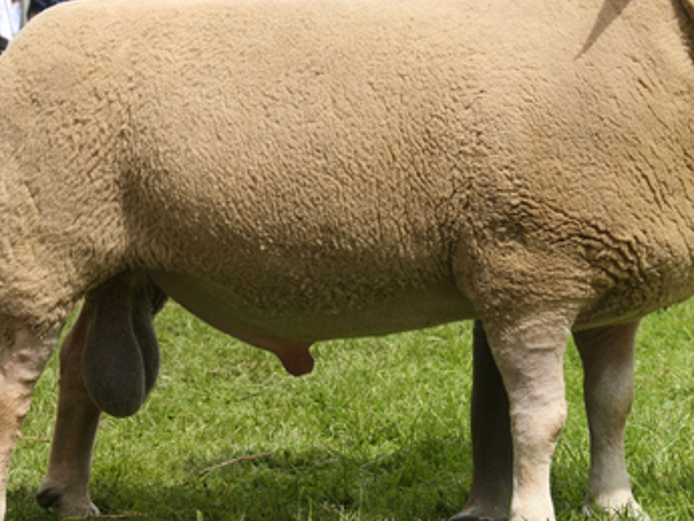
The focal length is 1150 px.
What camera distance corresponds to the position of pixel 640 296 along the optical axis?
2.21 meters

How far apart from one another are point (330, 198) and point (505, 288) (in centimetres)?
38

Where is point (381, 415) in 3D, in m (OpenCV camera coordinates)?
(0.11, 0.48, 3.56)

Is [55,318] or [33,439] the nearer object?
[55,318]

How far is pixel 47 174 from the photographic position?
94.6 inches

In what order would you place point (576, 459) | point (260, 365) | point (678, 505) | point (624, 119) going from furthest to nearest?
point (260, 365) → point (576, 459) → point (678, 505) → point (624, 119)

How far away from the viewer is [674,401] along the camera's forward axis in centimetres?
342

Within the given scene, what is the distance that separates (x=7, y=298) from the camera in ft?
8.07

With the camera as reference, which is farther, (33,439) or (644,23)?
(33,439)

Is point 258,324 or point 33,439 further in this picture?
point 33,439

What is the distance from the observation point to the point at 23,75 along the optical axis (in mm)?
2441

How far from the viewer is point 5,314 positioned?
2.48m

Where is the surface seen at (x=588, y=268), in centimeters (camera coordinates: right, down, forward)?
(46, 2, 215)

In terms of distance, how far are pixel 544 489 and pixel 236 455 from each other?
131 cm

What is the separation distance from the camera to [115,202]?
2395 millimetres

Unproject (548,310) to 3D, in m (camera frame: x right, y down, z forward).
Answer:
(0.38, 0.10, 2.17)

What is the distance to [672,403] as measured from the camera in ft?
11.1

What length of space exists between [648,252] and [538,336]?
0.26 meters

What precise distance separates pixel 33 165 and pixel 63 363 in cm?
62

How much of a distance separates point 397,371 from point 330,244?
1.80 m

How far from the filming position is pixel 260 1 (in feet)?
7.90

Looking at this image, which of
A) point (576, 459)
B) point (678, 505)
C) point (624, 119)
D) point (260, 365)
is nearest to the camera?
point (624, 119)

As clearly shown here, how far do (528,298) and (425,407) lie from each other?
1459 mm
